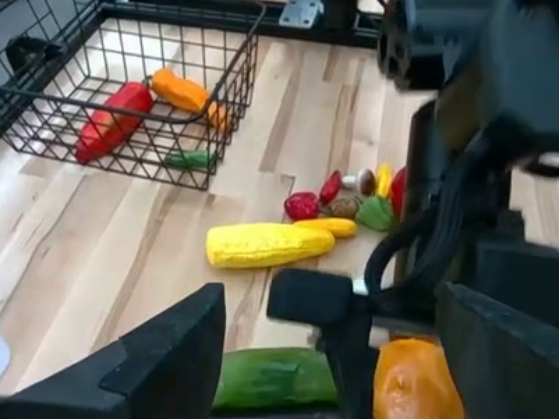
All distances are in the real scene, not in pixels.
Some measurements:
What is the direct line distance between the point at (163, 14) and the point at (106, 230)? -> approx. 40.7 cm
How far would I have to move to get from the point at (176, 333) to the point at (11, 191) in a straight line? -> approx. 50.0 cm
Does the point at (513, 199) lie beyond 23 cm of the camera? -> yep
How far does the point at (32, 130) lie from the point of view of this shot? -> approx. 55.4 cm
